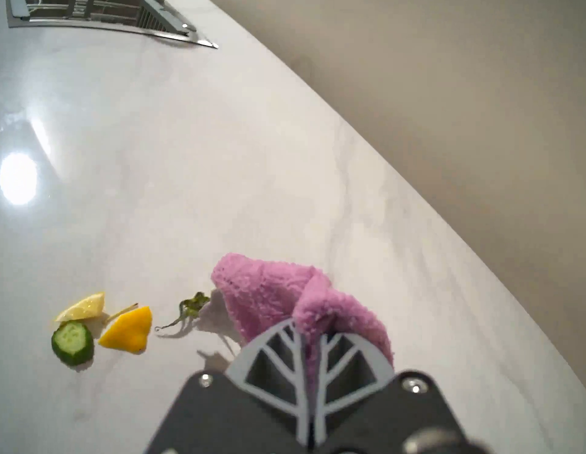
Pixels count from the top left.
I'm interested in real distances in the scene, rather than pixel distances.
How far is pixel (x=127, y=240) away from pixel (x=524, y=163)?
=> About 36 in.
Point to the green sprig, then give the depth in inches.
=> (x=190, y=309), 9 in
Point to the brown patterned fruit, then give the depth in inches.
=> Can't see any brown patterned fruit.
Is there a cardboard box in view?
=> No.
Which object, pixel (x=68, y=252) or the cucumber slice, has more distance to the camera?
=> Pixel (x=68, y=252).
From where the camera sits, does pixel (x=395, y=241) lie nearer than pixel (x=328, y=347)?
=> No.
